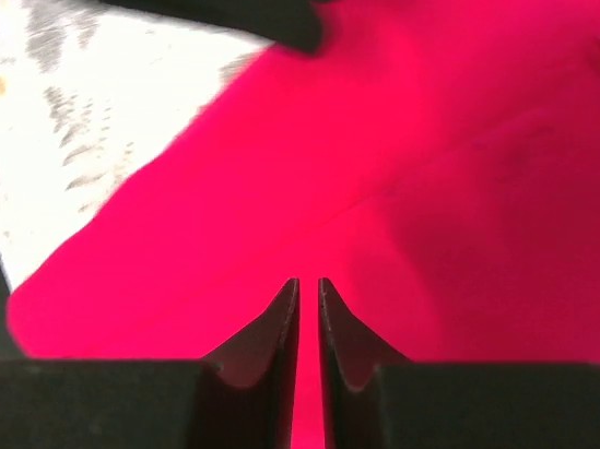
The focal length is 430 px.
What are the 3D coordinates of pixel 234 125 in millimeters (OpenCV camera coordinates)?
(-35, -53, 233)

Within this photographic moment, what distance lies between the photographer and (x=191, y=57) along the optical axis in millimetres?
253

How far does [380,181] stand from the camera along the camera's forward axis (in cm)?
18.6

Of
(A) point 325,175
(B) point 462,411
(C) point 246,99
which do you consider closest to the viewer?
(B) point 462,411

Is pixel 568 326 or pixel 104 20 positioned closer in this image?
pixel 568 326

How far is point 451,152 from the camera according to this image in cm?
16.7

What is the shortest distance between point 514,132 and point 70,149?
305 millimetres

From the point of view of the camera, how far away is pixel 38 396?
0.03 metres

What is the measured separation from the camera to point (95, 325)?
0.32 metres

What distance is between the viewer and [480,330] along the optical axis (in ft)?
0.56

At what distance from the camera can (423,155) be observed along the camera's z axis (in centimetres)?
17.4

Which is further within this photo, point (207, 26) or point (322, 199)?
point (322, 199)

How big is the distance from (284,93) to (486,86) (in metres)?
0.10

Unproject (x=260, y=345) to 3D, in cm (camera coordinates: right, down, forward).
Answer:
(-0.8, 2.5, 8.8)

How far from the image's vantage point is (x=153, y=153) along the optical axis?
10.95 inches

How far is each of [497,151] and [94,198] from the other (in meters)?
0.28

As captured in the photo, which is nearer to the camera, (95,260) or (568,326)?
(568,326)

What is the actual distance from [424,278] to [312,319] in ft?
0.21

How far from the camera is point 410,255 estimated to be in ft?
0.60

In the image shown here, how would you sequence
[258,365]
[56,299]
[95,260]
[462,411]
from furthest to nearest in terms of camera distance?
[56,299]
[95,260]
[258,365]
[462,411]

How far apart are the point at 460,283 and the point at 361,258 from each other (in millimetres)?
45

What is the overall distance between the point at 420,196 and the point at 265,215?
0.08 metres

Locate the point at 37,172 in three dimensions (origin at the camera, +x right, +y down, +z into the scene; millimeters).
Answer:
(-214, -43, 354)
